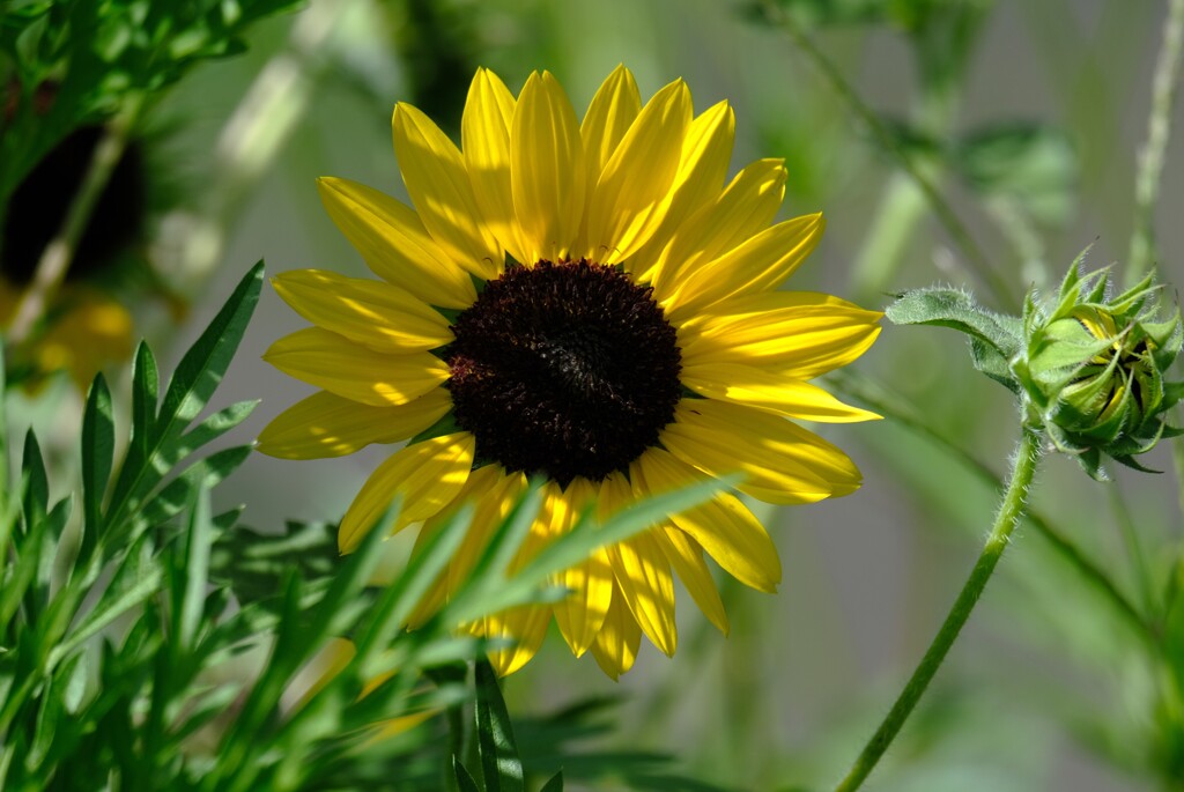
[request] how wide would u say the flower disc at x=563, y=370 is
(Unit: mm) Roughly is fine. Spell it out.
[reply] Thirty-seven millimetres.
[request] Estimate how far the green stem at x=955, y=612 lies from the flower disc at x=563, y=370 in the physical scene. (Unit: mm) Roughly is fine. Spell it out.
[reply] Eighty-three millimetres.
